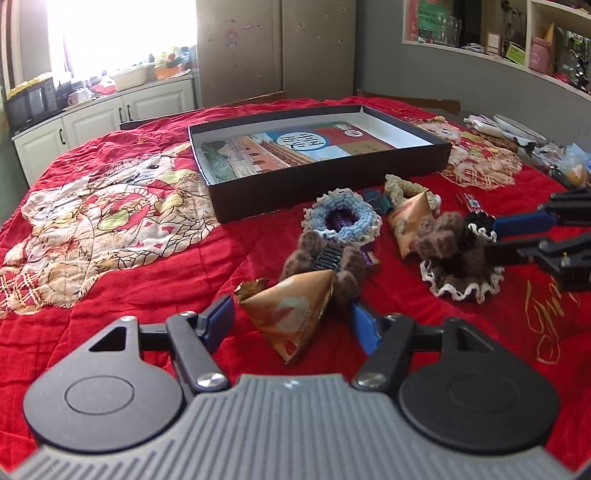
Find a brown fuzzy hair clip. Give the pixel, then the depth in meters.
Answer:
(325, 260), 0.172 meters

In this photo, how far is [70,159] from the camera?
40.5 cm

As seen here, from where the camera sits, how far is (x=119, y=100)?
4.236 feet

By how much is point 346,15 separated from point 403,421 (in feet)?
5.78

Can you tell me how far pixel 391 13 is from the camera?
3.473 feet

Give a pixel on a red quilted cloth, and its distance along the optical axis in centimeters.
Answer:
(129,259), 20.5 centimeters

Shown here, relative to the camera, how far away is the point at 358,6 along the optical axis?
121.4 cm

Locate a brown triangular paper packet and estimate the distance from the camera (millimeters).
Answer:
(291, 314), 137 millimeters

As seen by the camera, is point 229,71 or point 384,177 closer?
point 384,177

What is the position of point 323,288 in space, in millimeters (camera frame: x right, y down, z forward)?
(17, 30, 149)

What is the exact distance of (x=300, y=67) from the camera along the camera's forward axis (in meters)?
1.31

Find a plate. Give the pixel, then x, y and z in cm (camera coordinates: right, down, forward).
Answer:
[517, 129], at (69.2, -32.4, 58.8)

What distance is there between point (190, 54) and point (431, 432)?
192.8cm

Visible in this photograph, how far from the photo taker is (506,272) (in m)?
0.18

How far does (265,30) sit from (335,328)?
1.47m

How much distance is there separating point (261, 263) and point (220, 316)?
3.40 inches

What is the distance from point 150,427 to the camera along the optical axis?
0.04 m

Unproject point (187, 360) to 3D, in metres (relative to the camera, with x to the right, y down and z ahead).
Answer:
(-0.030, 0.035, 0.067)

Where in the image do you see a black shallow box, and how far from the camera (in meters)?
(325, 185), 0.267 meters

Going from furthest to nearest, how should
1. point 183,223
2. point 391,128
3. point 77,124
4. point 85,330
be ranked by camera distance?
point 77,124 > point 391,128 > point 183,223 > point 85,330

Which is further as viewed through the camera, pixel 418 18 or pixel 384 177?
pixel 418 18

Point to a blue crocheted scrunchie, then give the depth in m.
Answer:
(341,218), 0.235 m

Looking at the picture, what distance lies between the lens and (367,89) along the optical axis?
1.48 metres
